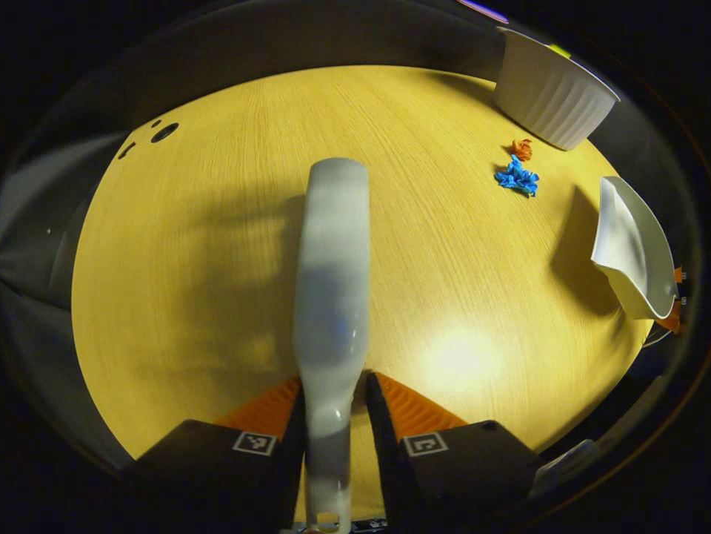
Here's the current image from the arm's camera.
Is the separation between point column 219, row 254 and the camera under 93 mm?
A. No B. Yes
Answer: A. No
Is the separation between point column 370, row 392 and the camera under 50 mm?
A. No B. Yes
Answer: A. No
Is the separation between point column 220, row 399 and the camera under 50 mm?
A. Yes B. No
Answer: B. No
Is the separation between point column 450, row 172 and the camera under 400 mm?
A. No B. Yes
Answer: B. Yes
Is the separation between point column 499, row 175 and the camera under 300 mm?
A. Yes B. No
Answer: A. Yes
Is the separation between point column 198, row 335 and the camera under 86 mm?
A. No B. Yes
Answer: A. No
